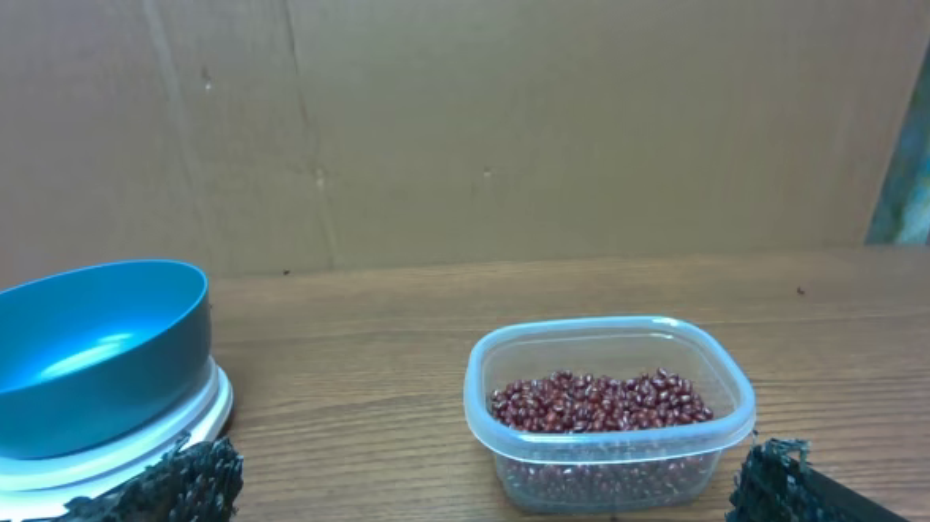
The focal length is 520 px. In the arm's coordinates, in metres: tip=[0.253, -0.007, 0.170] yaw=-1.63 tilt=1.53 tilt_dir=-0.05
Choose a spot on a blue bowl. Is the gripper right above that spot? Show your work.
Blue bowl: at (102, 329)
Spot straight below the gripper: below the image
Error right in the image: about -0.312 m
Error up in the image: about 0.266 m
Image right, in the arm's axes = (cos(yaw), sin(yaw)) = (cos(-1.63), sin(-1.63)) = (-0.059, -0.998)
Image up, in the arm's axes = (-sin(yaw), cos(yaw)) = (0.998, -0.059)
Move = error right * image right + error up * image up = -0.312 * (-0.059, -0.998) + 0.266 * (0.998, -0.059) = (0.284, 0.296) m
Target = tip + move = (0.253, -0.007) + (0.284, 0.296) = (0.537, 0.289) m
Length of the move = sqrt(0.284^2 + 0.296^2) = 0.410 m
Lined up (within 0.02 m)? 0.410 >= 0.02, so no
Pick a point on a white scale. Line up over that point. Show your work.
White scale: at (34, 484)
Spot straight below the gripper: below the image
Error right in the image: about -0.271 m
Error up in the image: about 0.137 m
Image right, in the arm's axes = (cos(yaw), sin(yaw)) = (cos(-1.63), sin(-1.63)) = (-0.059, -0.998)
Image up, in the arm's axes = (-sin(yaw), cos(yaw)) = (0.998, -0.059)
Move = error right * image right + error up * image up = -0.271 * (-0.059, -0.998) + 0.137 * (0.998, -0.059) = (0.153, 0.262) m
Target = tip + move = (0.253, -0.007) + (0.153, 0.262) = (0.406, 0.255) m
Length of the move = sqrt(0.153^2 + 0.262^2) = 0.303 m
Lined up before moving (within 0.02 m)? 0.303 >= 0.02, so no
